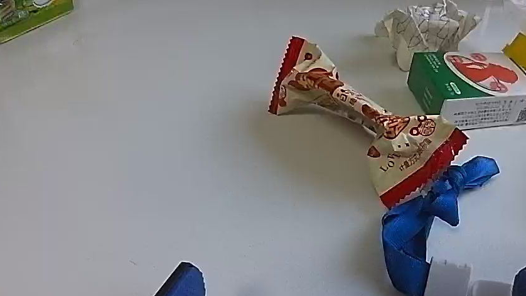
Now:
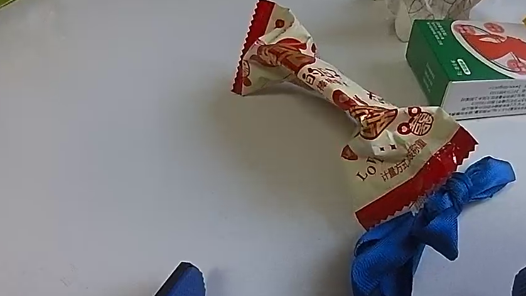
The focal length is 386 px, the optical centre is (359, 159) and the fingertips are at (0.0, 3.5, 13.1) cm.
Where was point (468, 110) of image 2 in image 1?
[460, 122]
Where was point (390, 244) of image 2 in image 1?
[408, 217]
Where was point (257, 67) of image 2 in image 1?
[292, 91]
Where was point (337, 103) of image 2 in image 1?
[365, 114]
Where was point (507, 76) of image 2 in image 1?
[490, 94]
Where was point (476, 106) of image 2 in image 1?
[466, 119]
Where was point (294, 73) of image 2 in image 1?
[329, 93]
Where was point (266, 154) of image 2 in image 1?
[303, 161]
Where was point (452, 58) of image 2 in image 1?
[446, 81]
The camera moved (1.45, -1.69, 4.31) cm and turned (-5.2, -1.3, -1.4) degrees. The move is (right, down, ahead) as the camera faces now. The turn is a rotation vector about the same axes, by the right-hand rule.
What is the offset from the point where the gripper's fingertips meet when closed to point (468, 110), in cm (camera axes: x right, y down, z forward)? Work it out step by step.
Same point in image 1: (460, 122)
Lens distortion: small
With the camera's turn undone = (460, 122) rotated by (5.2, 1.3, 1.4) degrees = (472, 89)
Shift in y = 89 - 110 = -21 px
Pixels from centre = 89 - 159 = -70 px
Depth = (focal length * move down - pixels from centre * move ahead) / shift = (386 * (-1.69) - (-70) * 4.31) / (-21) = (-652.34 - (-301.7)) / (-21) = -350.64 / (-21) = 16.7 cm
Right of the camera: about 4.9 cm
Down from the camera: about -2.2 cm
From the fingertips = (right, down, depth) - fingertips = (4.9, -2.2, 16.7) - (0.0, 3.5, 13.1) = (4.9, -5.7, 3.6) cm
If I closed now, would that point be between the fingertips? no
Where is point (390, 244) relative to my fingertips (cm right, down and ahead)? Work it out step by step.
Same point in image 1: (408, 217)
Lens distortion: small
With the camera's turn undone = (408, 217) rotated by (5.2, 1.3, 1.4) degrees = (415, 183)
Shift in y = 183 - 244 = -61 px
Pixels from centre = 183 - 159 = 24 px
Depth = (focal length * move down - pixels from centre * move ahead) / shift = (386 * (-1.69) - 24 * 4.31) / (-61) = (-652.34 - 103.44) / (-61) = -755.78 / (-61) = 12.4 cm
Right of the camera = (x - centre x) * depth / focal length = (390 - 359) * 12.4 / 386 = 1.0 cm
Down from the camera = (y - centre y) * depth / focal length = (244 - 159) * 12.4 / 386 = 2.7 cm
From the fingertips = (right, down, depth) - fingertips = (1.0, 2.7, 12.4) - (0.0, 3.5, 13.1) = (1.0, -0.8, -0.7) cm
If I closed now, would that point be between the fingertips? yes
